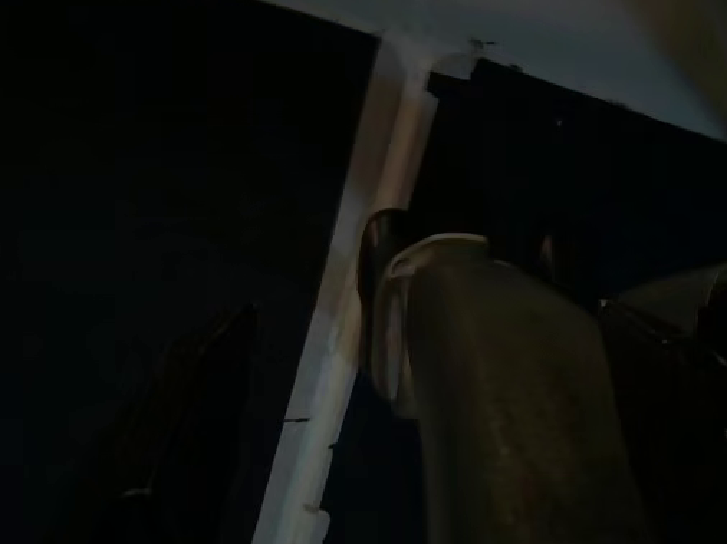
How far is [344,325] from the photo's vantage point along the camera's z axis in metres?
0.642

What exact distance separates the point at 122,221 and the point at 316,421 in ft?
0.965

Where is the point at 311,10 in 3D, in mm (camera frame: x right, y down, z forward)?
(-52, -262, 582)

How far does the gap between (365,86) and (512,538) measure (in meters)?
0.543

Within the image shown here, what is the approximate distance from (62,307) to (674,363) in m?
0.640

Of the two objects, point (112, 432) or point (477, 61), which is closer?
point (112, 432)

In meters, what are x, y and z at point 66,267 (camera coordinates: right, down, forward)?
(-0.300, -0.005, 0.610)

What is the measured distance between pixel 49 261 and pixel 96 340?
0.305 ft

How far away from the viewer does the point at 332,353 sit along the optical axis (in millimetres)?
648

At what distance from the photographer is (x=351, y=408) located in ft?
2.177

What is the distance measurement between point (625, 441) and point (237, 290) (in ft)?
1.834

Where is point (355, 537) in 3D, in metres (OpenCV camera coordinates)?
(-0.008, 0.309, 0.689)

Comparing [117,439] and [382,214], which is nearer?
[117,439]

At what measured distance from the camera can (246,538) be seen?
68.2 cm

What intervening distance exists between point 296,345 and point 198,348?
1.836 ft

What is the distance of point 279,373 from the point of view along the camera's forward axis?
648mm

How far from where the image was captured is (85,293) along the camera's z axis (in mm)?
616

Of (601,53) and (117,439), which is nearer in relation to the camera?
(117,439)

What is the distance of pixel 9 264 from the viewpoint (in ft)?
1.987

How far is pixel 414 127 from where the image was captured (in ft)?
1.992

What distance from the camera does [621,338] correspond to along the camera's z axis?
9.9cm
